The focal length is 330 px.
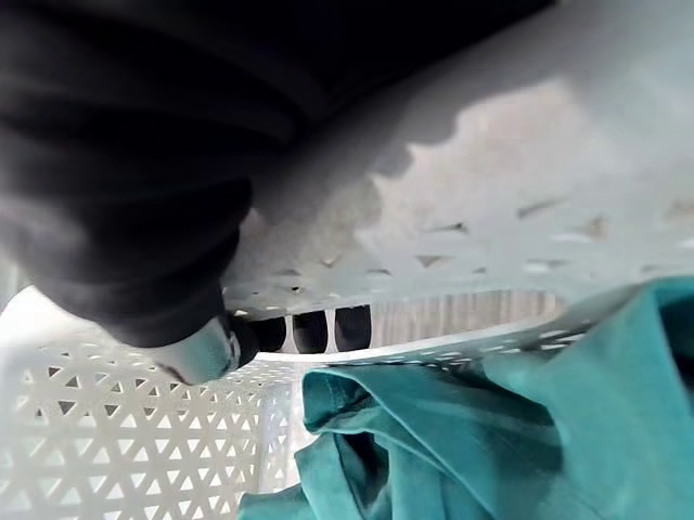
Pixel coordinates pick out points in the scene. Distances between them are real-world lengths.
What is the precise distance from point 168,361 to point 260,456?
214mm

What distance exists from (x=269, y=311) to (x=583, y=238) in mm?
80

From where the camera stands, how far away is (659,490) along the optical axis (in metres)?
0.09

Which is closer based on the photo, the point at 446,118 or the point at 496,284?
the point at 446,118

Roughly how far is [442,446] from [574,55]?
0.12 meters

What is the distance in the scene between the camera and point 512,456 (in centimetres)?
12.1

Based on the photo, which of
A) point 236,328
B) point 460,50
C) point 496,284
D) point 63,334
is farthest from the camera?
point 63,334

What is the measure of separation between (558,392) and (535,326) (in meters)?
0.03

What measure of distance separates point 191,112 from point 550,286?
0.08m

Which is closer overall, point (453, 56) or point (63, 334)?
point (453, 56)

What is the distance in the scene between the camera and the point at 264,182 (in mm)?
63

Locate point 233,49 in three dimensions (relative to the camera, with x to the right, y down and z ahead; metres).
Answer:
(-0.012, -0.026, 0.038)

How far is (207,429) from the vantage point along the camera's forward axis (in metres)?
0.22

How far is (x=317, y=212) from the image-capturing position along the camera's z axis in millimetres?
65

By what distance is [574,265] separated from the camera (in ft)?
0.22

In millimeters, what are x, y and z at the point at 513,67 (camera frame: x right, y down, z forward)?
(23, -27, 44)

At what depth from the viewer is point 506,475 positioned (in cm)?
11.8

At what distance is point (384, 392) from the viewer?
0.435 feet

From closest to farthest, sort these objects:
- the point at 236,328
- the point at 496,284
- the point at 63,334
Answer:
the point at 496,284
the point at 236,328
the point at 63,334

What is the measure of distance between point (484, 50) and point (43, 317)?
0.16m

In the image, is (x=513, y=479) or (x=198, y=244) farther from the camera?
(x=513, y=479)

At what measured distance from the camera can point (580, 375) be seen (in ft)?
0.34

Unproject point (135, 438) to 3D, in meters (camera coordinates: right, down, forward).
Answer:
(-0.111, 0.088, 0.180)
